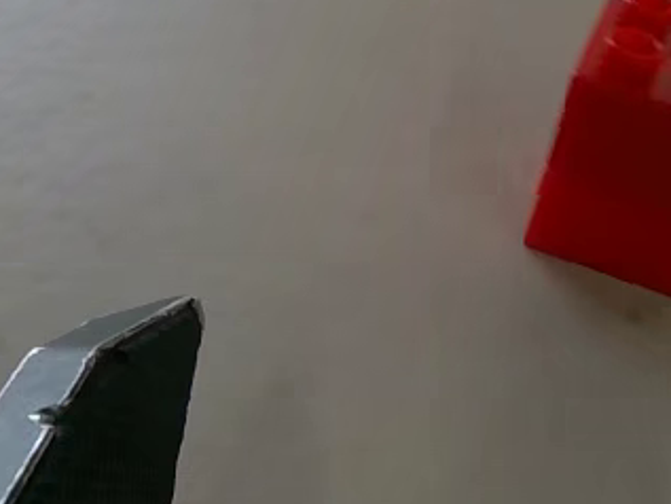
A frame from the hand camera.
Q: The point at 138,394 or the red cube at pixel 657,136: which one is farther away from the camera?
A: The red cube at pixel 657,136
Q: i need the depth for the point at 94,18
Roughly is fine. Don't use digits.
A: Twenty centimetres
Q: Estimate how far from the lens the point at 15,284 is. Roughly is fine. Don't use digits.
A: Fifteen centimetres
Q: Depth estimate for the point at 132,145, please. Roughly is fine. Don't use digits.
A: Seventeen centimetres
Q: Tell me the distance from the camera to the point at 557,231. Roughly is fine. Don't use digits.
A: Sixteen centimetres
Q: depth from camera for the point at 352,255
Roughly is fine. Don't use digits.
A: Sixteen centimetres
